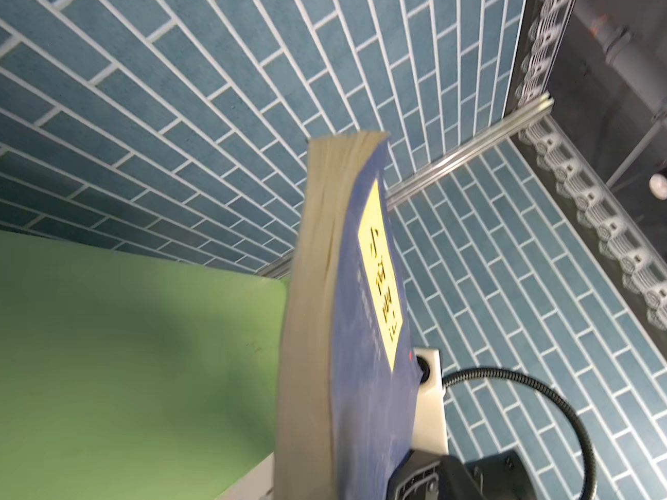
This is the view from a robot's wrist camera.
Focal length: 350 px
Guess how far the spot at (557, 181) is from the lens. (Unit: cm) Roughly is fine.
about 75 cm
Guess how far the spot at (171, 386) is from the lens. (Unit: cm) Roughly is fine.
about 28 cm
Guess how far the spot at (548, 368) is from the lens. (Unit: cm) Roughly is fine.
about 67 cm
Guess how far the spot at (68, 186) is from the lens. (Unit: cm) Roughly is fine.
about 53 cm
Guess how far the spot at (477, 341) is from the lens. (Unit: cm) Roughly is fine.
about 74 cm
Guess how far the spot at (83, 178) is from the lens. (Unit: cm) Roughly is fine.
about 53 cm
